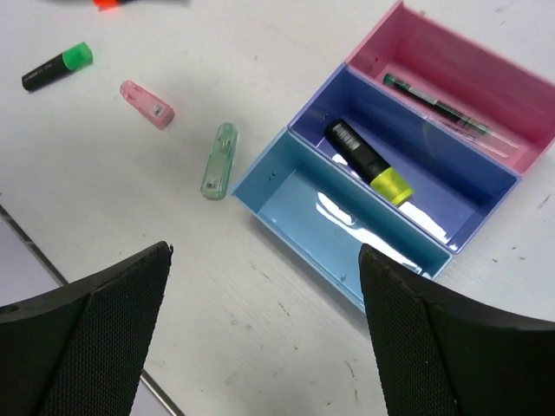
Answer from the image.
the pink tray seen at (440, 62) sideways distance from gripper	right by 16 cm
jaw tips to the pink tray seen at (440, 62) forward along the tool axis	23 cm
